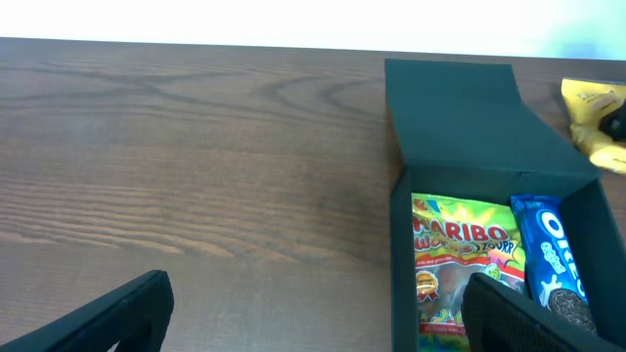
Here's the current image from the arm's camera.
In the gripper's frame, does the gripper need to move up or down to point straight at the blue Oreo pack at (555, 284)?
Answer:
down
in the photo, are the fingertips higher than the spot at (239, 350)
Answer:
yep
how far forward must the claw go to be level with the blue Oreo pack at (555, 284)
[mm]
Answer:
159mm
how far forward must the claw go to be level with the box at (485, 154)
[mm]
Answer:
246mm
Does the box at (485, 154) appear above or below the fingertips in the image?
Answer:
above
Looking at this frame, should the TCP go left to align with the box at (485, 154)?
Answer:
nope
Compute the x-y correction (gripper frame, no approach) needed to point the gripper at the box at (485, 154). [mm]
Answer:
right by 184mm, down by 57mm
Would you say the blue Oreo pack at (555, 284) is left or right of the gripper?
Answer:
right
